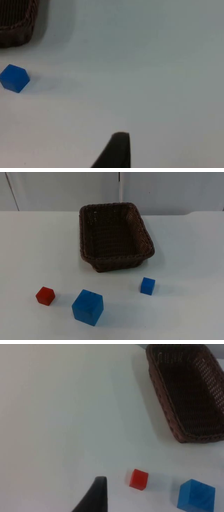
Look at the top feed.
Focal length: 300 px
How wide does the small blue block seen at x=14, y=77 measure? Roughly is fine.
4 cm

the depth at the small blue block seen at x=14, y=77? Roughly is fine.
46 cm

